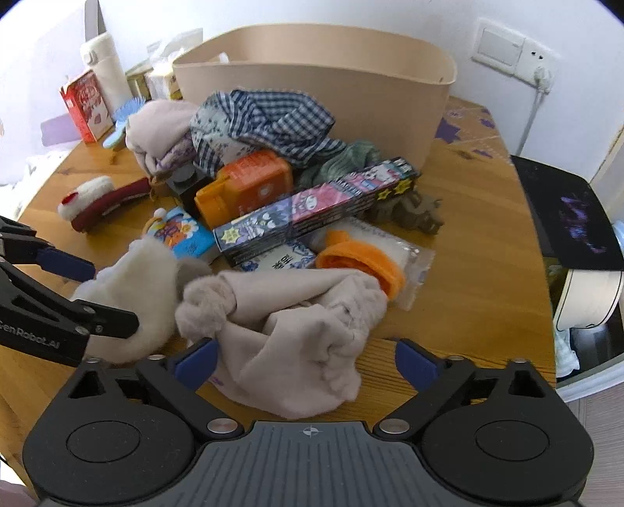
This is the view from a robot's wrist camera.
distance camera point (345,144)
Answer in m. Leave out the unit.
0.225
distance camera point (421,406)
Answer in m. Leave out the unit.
0.064
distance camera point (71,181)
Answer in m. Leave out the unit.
0.318
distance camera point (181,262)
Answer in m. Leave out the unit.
0.189
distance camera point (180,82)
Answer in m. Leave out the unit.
0.231
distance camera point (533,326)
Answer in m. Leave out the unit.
0.195
